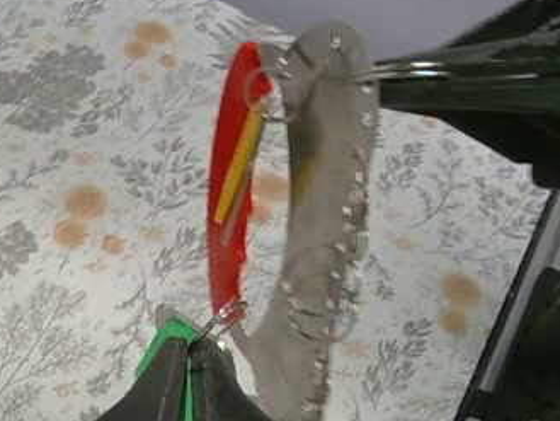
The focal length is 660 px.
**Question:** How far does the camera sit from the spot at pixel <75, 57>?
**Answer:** Approx. 725 millimeters.

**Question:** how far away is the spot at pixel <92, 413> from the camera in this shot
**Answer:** Approx. 464 millimeters.

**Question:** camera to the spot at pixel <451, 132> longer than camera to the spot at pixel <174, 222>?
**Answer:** Yes.

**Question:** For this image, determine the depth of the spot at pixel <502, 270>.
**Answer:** Approx. 665 millimeters.

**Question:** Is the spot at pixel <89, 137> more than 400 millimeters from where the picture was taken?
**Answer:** Yes.

